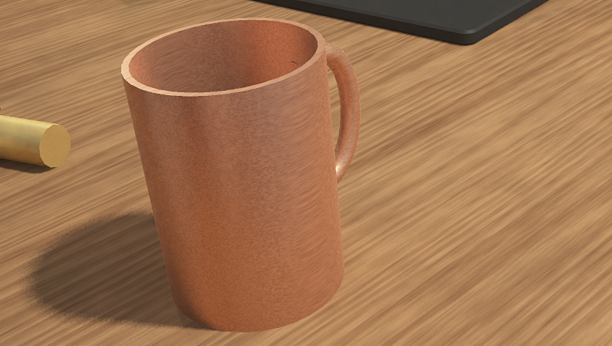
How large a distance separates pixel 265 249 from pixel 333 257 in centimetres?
4.1

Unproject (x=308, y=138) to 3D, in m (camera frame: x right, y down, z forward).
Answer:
(0.001, -0.014, 0.308)

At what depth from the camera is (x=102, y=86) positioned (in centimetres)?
59.3

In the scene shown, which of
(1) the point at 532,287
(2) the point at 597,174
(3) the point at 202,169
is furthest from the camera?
(2) the point at 597,174

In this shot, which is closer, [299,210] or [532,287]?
[299,210]

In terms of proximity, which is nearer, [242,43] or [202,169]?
[202,169]

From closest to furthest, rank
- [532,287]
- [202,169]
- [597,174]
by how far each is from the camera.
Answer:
[202,169], [532,287], [597,174]

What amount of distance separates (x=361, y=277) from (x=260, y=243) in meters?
0.068

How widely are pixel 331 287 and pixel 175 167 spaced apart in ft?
0.309

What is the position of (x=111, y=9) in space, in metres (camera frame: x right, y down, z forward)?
(-0.187, -0.157, 0.756)

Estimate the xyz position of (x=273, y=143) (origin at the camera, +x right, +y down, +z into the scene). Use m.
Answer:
(-0.012, -0.011, 0.297)

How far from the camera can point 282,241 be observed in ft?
1.047

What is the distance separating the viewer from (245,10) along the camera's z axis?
0.716m

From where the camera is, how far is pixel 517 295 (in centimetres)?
34.2

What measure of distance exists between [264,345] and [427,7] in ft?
1.283

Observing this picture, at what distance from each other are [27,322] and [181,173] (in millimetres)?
117

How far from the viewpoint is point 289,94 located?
29.3 cm

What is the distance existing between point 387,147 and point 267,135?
0.185 m

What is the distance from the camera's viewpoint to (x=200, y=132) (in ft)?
0.953

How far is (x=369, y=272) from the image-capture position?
1.203 feet

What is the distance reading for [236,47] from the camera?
1.172 ft

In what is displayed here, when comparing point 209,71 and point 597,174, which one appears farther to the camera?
point 597,174

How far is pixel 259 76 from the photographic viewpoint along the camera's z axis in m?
0.363
